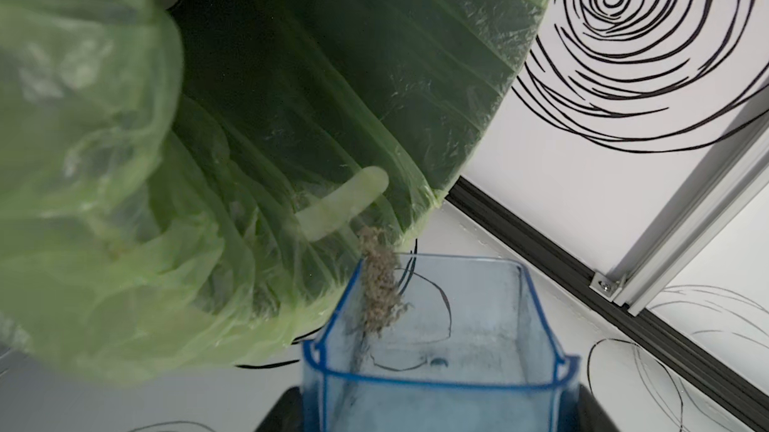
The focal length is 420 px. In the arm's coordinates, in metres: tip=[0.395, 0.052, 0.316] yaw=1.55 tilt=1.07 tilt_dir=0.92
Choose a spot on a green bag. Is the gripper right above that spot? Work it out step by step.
Green bag: at (125, 207)
Where the gripper would land: (340, 323)
Gap right in the image: about -0.010 m
Gap up in the image: about 0.044 m
Image right, in the arm's axes = (cos(yaw), sin(yaw)) = (cos(1.55), sin(1.55)) = (0.021, 1.000)
Image up, in the arm's axes = (-sin(yaw), cos(yaw)) = (-1.000, 0.021)
Move = gap right * image right + gap up * image up = -0.010 * (0.021, 1.000) + 0.044 * (-1.000, 0.021) = (-0.044, -0.009) m
Target = tip + move = (0.395, 0.052) + (-0.044, -0.009) = (0.351, 0.043) m
Length of the move = sqrt((-0.044)^2 + (-0.009)^2) = 0.045 m
Lined up (within 0.02 m)? 0.045 >= 0.02, so no
